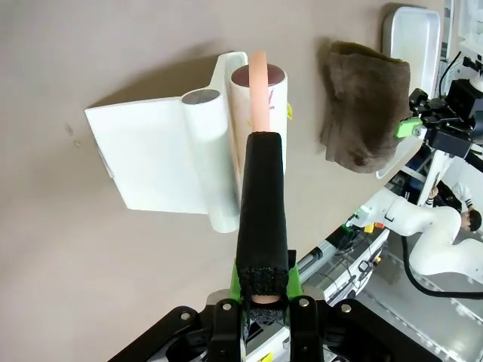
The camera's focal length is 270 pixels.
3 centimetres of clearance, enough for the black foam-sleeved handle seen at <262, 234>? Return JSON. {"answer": true}
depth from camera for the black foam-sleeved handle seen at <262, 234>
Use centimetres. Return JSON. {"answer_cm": 10.6}
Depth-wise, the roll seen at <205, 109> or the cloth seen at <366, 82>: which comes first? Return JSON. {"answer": "roll"}
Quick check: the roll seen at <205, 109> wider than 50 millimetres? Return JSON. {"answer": false}
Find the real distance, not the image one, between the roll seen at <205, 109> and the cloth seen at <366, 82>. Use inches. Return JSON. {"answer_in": 8.9}
